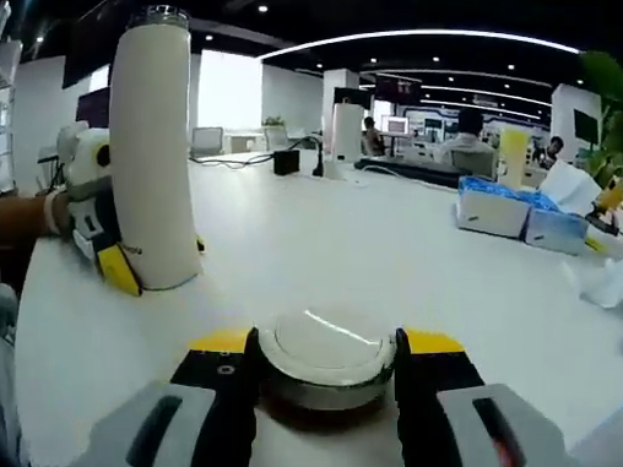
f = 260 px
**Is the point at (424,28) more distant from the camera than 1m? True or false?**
true

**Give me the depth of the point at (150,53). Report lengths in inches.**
approximately 4.4in

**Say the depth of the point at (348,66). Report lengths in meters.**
approximately 5.300m

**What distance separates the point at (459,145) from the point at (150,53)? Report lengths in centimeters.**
approximately 211.6cm

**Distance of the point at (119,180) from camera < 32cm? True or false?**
true

